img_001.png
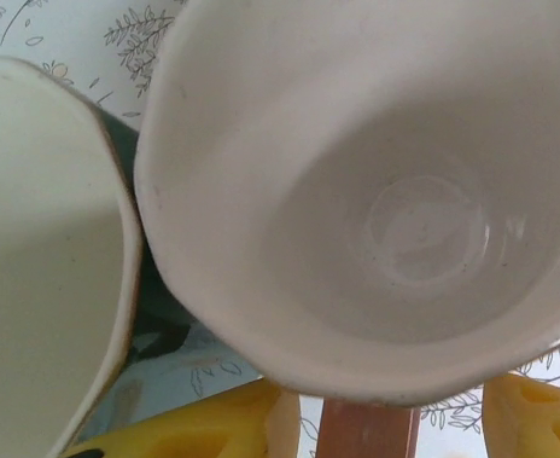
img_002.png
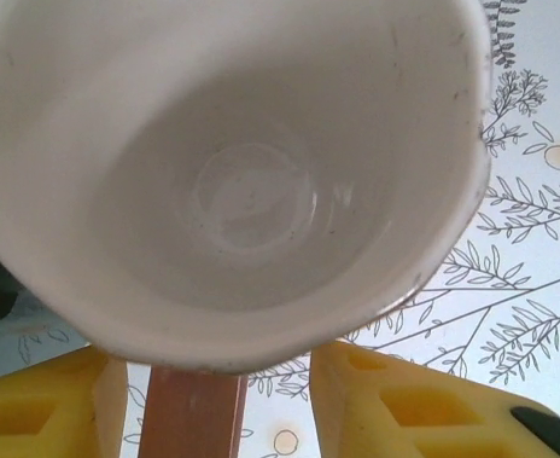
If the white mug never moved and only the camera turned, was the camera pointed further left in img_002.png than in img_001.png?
No.

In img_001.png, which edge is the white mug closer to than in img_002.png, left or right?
Right.

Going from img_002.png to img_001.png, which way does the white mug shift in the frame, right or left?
Right.

